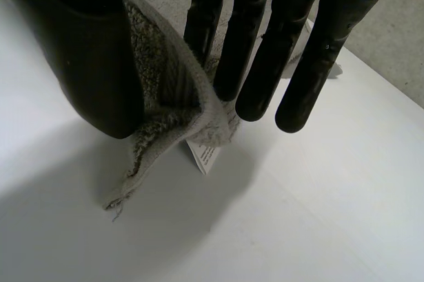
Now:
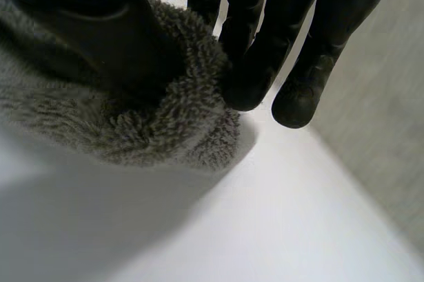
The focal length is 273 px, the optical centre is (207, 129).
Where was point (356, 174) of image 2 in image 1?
[404, 90]
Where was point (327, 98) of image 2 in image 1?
[363, 19]
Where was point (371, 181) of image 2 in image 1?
[421, 94]
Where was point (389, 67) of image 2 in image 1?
out of view
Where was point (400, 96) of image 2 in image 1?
out of view
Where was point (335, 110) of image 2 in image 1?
[374, 29]
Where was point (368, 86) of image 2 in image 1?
out of view
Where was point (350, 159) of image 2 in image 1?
[396, 77]
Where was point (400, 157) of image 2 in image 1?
out of view
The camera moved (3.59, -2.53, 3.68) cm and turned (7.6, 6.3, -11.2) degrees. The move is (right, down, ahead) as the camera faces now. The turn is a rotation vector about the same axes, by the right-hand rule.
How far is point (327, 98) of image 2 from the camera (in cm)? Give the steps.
Match in image 1: (363, 19)
Lens distortion: small
Corrected for the turn = (363, 19) rotated by (-7.6, -6.3, 11.2) degrees = (334, 90)
Parallax in y = 90 − 98 = -8 px, too small to triangulate
Depth ≈ 59.4 cm
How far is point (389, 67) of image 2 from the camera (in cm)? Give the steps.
Match in image 1: out of view, so can't triangulate
Depth ≈ 52.7 cm
